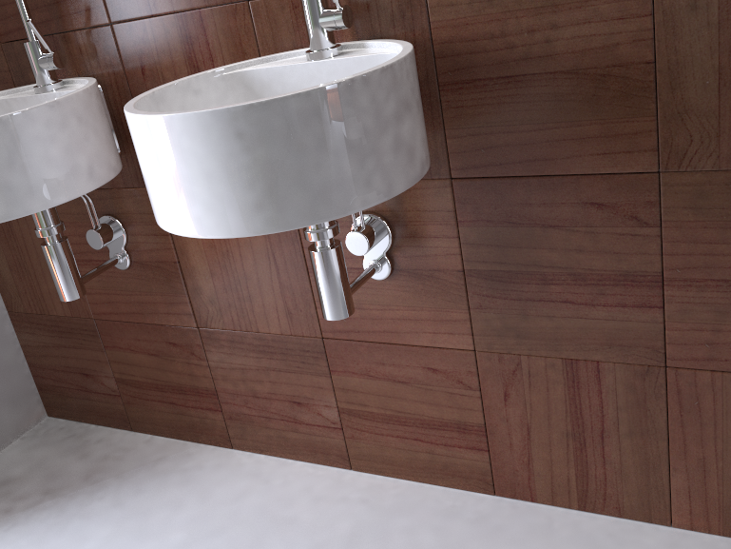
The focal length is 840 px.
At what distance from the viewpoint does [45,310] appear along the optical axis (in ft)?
6.64

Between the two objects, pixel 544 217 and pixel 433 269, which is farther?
pixel 433 269

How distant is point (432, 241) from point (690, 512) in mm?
627

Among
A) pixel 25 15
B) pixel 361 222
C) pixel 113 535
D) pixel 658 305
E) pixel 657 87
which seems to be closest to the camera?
pixel 657 87

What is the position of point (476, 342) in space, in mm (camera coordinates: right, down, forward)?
(194, 118, 1482)

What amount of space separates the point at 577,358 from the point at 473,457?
32cm

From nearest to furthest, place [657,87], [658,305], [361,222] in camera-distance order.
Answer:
[657,87] < [658,305] < [361,222]

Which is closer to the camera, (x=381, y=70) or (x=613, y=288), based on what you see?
(x=381, y=70)

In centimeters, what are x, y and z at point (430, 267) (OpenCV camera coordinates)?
(11, -1, 146)

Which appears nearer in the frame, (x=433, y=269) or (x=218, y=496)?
(x=433, y=269)

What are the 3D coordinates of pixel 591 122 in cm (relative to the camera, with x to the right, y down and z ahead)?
(32, -22, 123)

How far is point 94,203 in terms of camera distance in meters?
1.78

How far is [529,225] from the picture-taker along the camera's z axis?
4.41ft

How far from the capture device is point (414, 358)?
61.4 inches

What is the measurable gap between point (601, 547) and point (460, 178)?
67 centimetres

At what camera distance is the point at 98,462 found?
1.96 metres

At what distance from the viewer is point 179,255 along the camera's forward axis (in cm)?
173

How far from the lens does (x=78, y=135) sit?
4.72 ft

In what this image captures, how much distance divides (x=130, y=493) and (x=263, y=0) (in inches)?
42.8

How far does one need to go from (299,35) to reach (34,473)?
1248mm

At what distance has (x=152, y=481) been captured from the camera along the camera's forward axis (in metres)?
1.85

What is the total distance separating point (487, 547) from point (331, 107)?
862 millimetres

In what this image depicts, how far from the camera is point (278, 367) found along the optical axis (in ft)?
5.70
